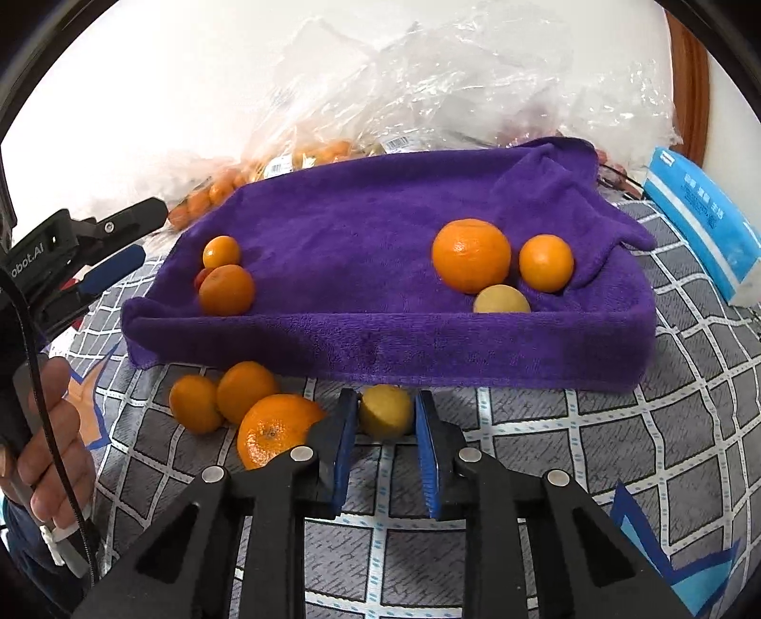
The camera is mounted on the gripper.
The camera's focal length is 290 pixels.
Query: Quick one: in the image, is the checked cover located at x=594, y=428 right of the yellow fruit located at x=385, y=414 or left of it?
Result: right
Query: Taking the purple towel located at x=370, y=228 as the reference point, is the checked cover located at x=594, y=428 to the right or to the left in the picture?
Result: right
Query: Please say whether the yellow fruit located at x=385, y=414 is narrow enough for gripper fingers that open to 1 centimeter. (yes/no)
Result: no
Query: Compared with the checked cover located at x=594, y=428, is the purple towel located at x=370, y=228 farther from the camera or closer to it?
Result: farther
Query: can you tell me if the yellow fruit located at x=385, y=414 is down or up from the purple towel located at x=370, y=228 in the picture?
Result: down
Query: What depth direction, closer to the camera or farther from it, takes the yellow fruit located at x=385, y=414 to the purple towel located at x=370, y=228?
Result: farther
